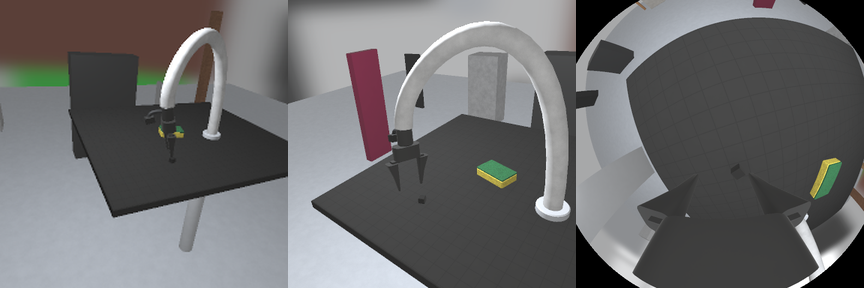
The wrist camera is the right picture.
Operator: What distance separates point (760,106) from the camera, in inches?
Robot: I'd estimate 6.1 in.
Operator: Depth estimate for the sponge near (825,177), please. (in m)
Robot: Roughly 0.148 m from the viewpoint.
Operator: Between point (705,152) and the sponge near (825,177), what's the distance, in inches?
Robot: roughly 12.0 in
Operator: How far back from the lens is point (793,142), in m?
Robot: 0.166 m, roughly.
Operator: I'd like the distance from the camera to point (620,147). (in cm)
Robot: The camera is 125.7 cm from point (620,147).
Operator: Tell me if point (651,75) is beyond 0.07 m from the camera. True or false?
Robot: true
